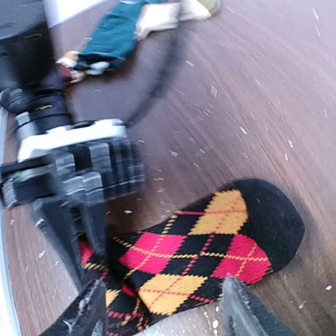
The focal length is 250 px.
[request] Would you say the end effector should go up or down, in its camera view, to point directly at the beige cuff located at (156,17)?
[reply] up
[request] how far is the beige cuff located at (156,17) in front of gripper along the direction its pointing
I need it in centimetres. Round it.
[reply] 36 cm
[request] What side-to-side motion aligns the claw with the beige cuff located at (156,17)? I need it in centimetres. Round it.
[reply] left by 1 cm
